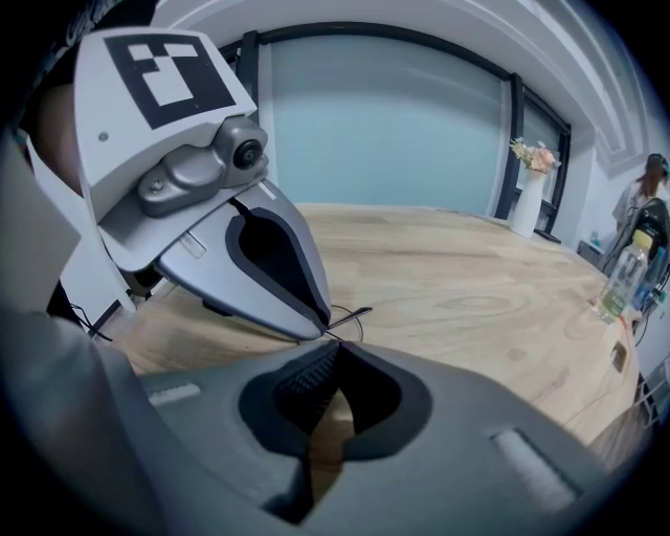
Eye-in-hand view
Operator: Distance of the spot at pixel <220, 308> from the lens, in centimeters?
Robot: 8.1
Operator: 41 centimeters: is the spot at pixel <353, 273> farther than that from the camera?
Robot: no
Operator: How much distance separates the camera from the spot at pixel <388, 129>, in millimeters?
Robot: 708
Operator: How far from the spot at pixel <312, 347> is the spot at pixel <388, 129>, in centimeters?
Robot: 106.1
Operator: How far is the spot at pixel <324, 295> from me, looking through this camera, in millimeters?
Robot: 129
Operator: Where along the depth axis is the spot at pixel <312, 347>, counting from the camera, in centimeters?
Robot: 8.1
